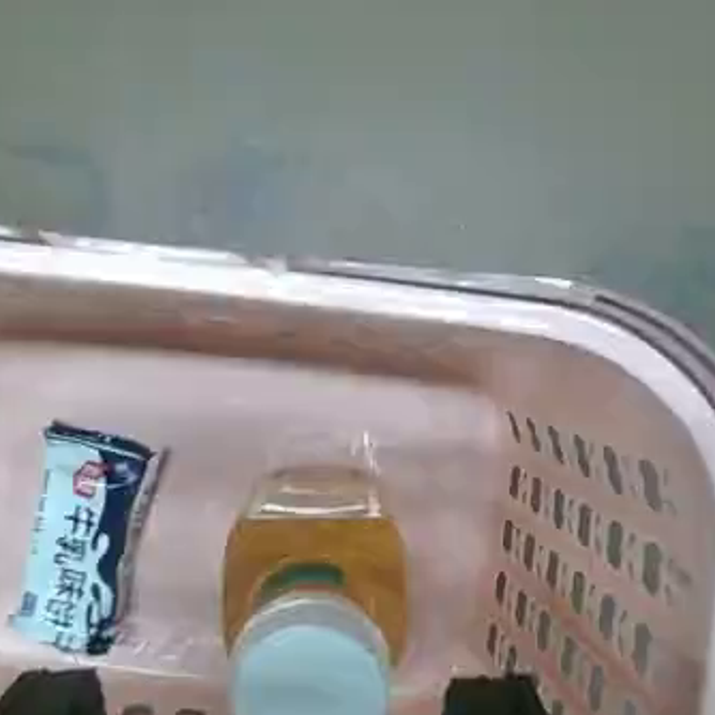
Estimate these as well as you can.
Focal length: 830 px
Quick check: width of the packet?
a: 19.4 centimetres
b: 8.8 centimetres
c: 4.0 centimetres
c
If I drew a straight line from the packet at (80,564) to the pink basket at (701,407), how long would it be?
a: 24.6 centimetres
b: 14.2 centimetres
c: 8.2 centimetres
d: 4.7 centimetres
a
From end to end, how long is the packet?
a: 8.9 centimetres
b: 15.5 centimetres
a
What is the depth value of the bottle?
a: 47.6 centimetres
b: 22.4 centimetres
b
